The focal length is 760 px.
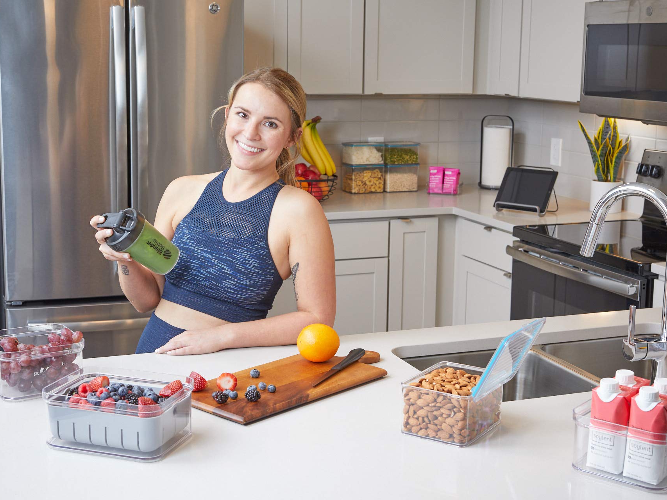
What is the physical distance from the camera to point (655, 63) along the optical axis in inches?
107

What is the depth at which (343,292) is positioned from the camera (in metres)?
3.48

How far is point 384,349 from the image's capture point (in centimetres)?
164

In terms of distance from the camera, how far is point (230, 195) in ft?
6.00

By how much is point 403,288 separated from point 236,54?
4.44 feet

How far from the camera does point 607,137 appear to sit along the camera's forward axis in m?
3.36

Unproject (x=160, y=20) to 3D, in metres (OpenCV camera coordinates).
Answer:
(-0.64, -0.84, 2.78)

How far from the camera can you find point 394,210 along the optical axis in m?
3.43

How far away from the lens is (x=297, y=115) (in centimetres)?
182

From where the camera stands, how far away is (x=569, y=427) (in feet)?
4.19

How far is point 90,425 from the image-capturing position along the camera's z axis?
1132mm

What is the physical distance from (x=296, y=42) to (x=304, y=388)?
2462 mm

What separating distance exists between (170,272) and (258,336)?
338 mm

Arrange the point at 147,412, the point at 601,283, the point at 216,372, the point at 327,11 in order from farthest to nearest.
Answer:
the point at 327,11, the point at 601,283, the point at 216,372, the point at 147,412

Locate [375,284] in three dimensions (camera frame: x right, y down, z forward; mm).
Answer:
(196, 159, 3535)

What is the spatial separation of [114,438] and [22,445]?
6.1 inches

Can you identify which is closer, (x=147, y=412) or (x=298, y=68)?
(x=147, y=412)

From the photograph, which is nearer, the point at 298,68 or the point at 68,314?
the point at 68,314

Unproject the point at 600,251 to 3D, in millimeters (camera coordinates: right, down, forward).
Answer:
(928, 5, 2650)

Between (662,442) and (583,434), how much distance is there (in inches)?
4.2

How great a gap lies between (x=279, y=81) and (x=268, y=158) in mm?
183

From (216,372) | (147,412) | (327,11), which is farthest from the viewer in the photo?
(327,11)

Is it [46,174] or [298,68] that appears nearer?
[46,174]
